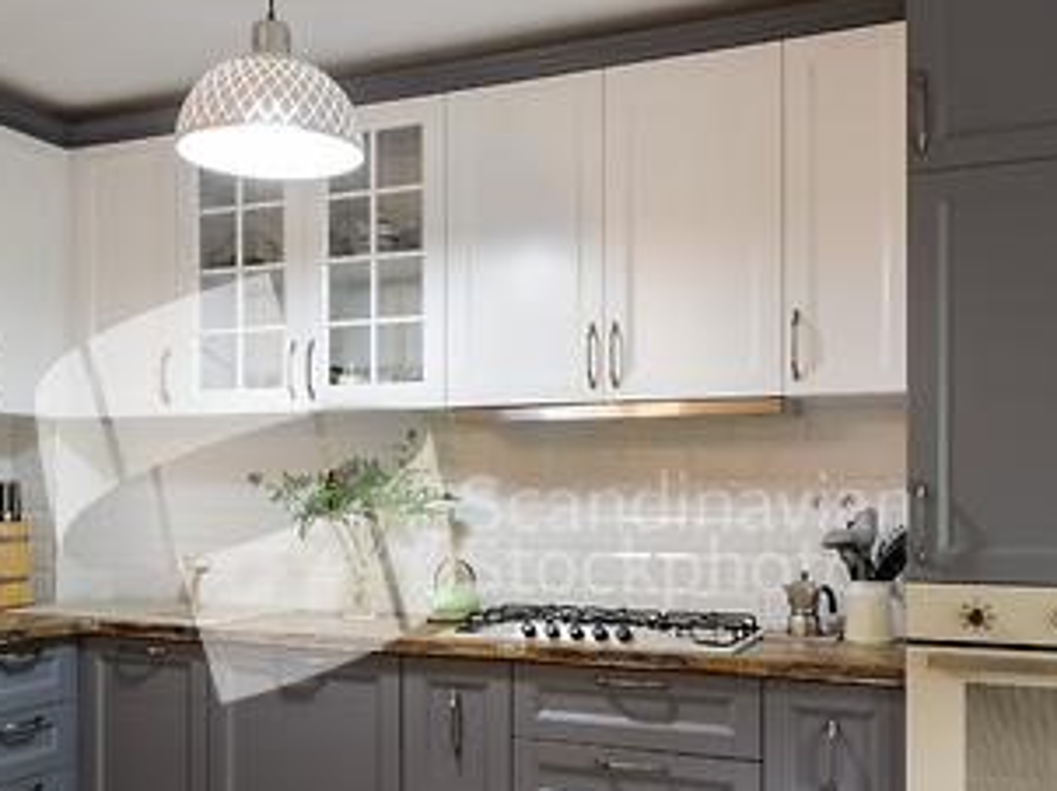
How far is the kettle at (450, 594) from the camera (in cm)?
342.2
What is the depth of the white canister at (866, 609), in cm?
292.2
